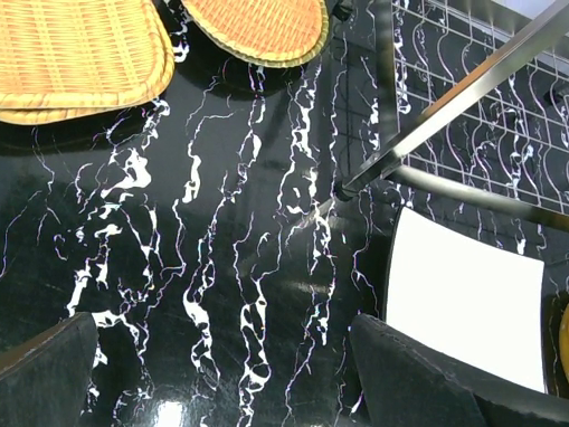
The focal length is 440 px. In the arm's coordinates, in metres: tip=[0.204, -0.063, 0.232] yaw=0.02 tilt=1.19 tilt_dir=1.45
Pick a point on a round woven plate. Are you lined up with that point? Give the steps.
Round woven plate: at (13, 55)
Where the gripper would land, going straight down: (136, 374)
Gap right in the picture ≈ -0.127 m
Gap up in the picture ≈ 0.253 m
Picture right, in the arm's axes = (cos(yaw), sin(yaw)) = (cos(0.02), sin(0.02)) = (1.000, 0.020)
Picture up, in the arm's axes = (-sin(yaw), cos(yaw)) = (-0.020, 1.000)
Move = gap right × picture right + gap up × picture up = -0.127 × (1.000, 0.020) + 0.253 × (-0.020, 1.000) = (-0.132, 0.250) m
Goal = tip + move = (0.204, -0.063) + (-0.132, 0.250) = (0.072, 0.187) m
Length of the move = √((-0.132)² + 0.250²) = 0.283 m
Lined up (within 0.02 m)? 0.283 ≥ 0.02, so no
